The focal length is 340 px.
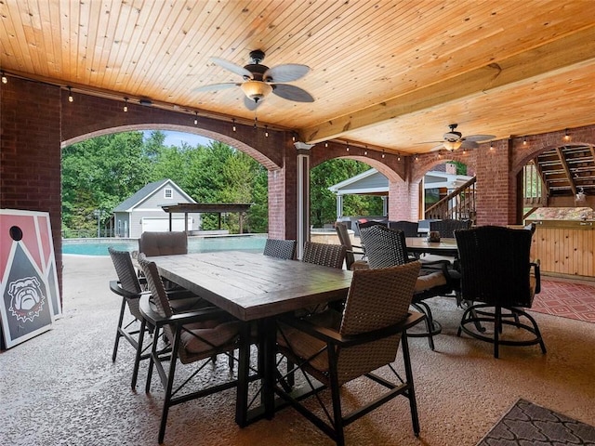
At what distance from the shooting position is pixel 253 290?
2.00 metres

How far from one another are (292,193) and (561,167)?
718 centimetres

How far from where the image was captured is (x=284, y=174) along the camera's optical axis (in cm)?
631

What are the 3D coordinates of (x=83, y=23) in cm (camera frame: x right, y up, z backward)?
(-175, 163, -280)

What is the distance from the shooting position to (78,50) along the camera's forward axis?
129 inches

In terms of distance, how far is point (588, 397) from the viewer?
2170mm

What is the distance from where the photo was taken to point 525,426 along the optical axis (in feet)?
6.21

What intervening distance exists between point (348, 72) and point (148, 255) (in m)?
3.08

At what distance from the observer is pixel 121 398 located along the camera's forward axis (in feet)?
7.27

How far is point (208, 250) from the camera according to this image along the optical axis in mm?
10656

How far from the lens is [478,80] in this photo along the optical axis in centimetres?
370

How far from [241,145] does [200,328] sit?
170 inches

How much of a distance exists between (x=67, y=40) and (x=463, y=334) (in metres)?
4.57

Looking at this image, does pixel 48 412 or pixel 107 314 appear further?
pixel 107 314

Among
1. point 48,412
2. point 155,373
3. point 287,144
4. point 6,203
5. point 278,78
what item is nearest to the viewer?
point 48,412

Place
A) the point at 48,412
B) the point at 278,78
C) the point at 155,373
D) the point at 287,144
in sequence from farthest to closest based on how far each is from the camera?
the point at 287,144, the point at 278,78, the point at 155,373, the point at 48,412

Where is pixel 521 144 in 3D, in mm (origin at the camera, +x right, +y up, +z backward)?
(4433, 1557, -6805)

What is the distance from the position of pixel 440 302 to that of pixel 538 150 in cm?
420

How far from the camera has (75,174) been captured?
1931cm

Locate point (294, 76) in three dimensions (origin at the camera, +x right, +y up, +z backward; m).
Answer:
(-0.03, 1.29, -3.03)

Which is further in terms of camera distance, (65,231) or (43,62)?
(65,231)

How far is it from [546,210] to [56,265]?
8.82m

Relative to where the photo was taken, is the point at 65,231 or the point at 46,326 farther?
the point at 65,231
